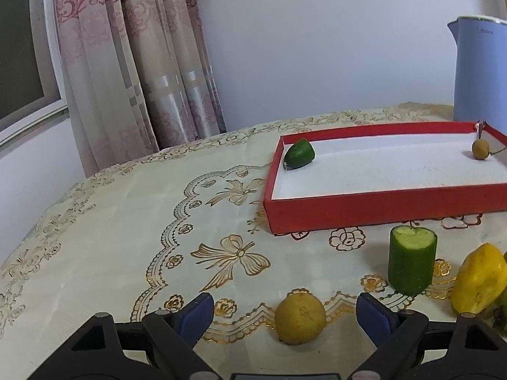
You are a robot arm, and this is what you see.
A mislabeled point sits on the yellow-brown round fruit at (300, 319) although it was supposed to mark the yellow fruit at (480, 278). Is the mistake an offset to the left or right? Left
If one arm comes in from the left edge of the photo and another from the right, which arm is nearer to the small brown longan at (480, 147), left or right? Right
In image coordinates where x increases rightward, what sign, positive or negative, does the horizontal displacement from the yellow-brown round fruit at (300, 319) to the yellow fruit at (480, 278) have? Positive
Raising the minimum range of a depth filter until one of the small brown longan at (480, 147) or the yellow-brown round fruit at (300, 319) is dropped, which goes first? The yellow-brown round fruit
